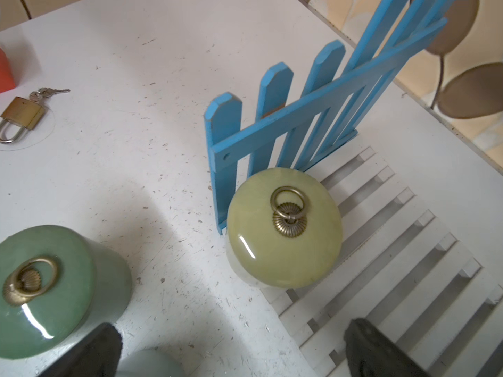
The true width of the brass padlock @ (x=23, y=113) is 3.6 centimetres.
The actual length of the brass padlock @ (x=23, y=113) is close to 6.0 centimetres.
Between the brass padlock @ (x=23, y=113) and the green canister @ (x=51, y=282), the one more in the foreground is the green canister.
